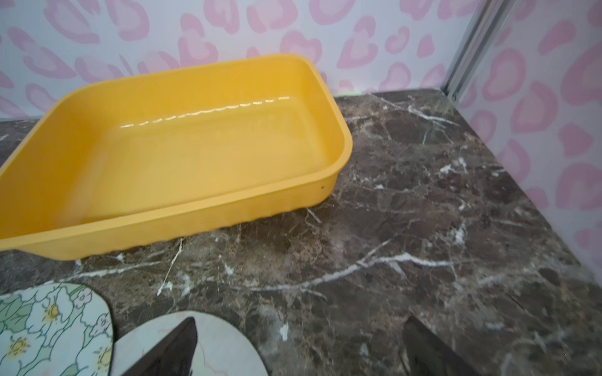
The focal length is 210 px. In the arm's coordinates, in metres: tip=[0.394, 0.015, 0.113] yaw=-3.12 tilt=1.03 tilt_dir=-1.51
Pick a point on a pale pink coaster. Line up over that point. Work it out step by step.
Pale pink coaster: at (221, 345)
Where the gripper would land: (312, 320)
Offset right in the picture ≈ -0.078 m
Offset up in the picture ≈ -0.017 m
Picture right, in the arm's axes = (cos(yaw), sin(yaw)) = (cos(-3.12), sin(-3.12)) = (-1.000, -0.022)
Picture up, in the arm's axes = (-sin(yaw), cos(yaw)) = (0.022, -1.000)
Move = offset right × picture right + offset up × picture up = -0.078 × (-1.000, -0.022) + (-0.017) × (0.022, -1.000) = (0.078, 0.019) m
Goal = tip + move = (0.394, 0.015) + (0.078, 0.019) = (0.472, 0.034) m
Length of the move = √(0.078² + 0.019²) = 0.080 m
Lined up before moving (within 0.02 m)? 0.080 ≥ 0.02, so no
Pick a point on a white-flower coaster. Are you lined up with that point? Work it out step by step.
White-flower coaster: at (48, 325)
Where the gripper would land: (312, 320)
Offset right in the picture ≈ -0.244 m
Offset up in the picture ≈ -0.006 m
Picture right, in the arm's axes = (cos(yaw), sin(yaw)) = (cos(-3.12), sin(-3.12)) = (-1.000, -0.022)
Picture up, in the arm's axes = (-sin(yaw), cos(yaw)) = (0.022, -1.000)
Move = offset right × picture right + offset up × picture up = -0.244 × (-1.000, -0.022) + (-0.006) × (0.022, -1.000) = (0.244, 0.011) m
Goal = tip + move = (0.394, 0.015) + (0.244, 0.011) = (0.638, 0.026) m
Length of the move = √(0.244² + 0.011²) = 0.244 m
Lined up (within 0.02 m)? 0.244 ≥ 0.02, so no
